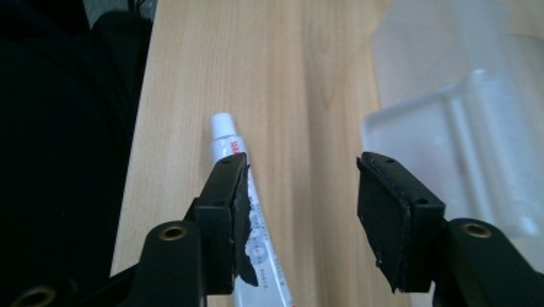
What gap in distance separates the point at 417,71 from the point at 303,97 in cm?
9.5

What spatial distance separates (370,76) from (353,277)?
0.14 meters

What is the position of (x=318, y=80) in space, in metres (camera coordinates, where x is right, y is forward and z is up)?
(0.033, 0.226, 0.053)

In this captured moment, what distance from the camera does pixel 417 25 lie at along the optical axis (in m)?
0.26

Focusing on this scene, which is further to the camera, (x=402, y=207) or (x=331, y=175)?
(x=331, y=175)

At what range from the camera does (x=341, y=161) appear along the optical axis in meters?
0.20

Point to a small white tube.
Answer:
(256, 226)

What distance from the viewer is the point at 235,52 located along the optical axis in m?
0.23

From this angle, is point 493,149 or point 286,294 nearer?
point 493,149

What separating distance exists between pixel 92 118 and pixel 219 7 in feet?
0.40

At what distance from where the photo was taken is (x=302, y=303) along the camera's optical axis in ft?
0.56

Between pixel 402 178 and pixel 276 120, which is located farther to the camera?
pixel 276 120

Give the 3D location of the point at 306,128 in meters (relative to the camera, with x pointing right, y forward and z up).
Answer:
(0.023, 0.211, 0.017)

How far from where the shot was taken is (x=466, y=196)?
120 mm

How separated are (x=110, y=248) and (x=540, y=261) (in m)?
0.26

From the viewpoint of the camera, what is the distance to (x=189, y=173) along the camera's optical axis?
0.621ft

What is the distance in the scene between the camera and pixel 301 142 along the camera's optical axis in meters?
0.21

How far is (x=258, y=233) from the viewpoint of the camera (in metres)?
0.17
